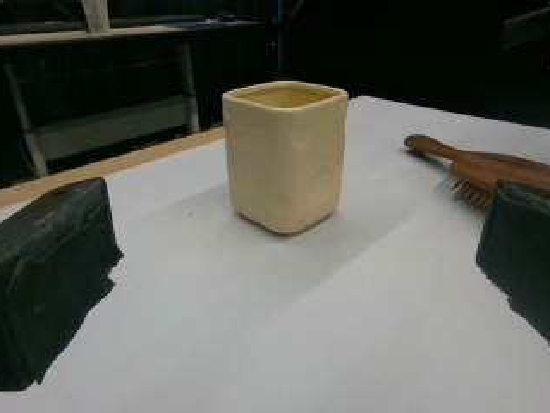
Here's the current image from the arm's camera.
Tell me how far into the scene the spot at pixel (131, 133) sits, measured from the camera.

177 centimeters

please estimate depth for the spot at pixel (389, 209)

36 centimeters

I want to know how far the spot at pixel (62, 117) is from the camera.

178 centimeters

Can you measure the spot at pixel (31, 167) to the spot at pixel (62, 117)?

37 centimeters

